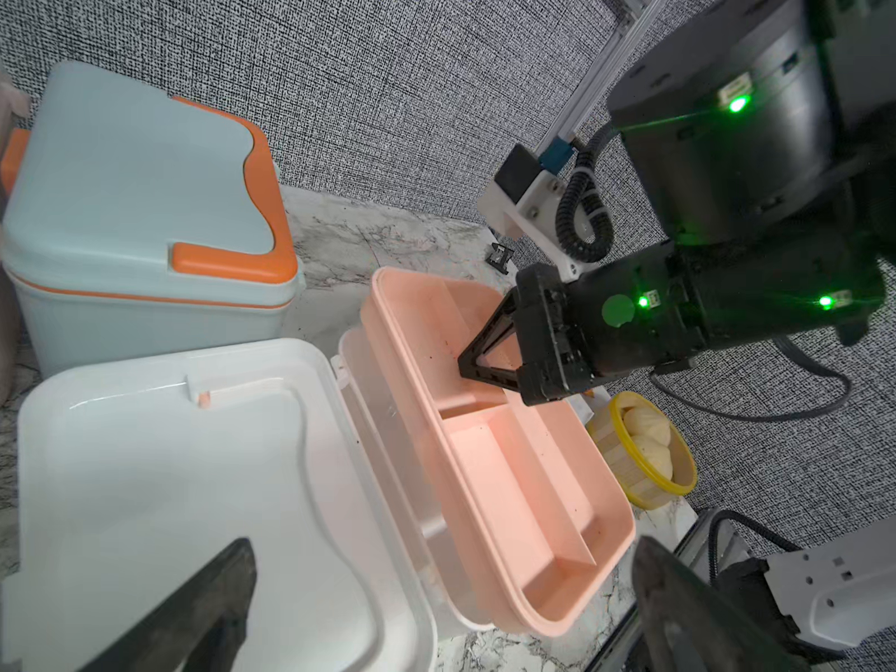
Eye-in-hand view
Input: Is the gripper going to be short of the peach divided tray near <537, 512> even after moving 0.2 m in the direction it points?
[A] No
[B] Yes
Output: A
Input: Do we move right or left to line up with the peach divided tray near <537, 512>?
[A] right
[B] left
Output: A
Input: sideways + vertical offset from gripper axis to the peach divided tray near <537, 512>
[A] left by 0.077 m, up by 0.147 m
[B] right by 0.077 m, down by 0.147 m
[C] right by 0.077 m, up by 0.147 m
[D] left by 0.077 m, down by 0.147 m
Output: B
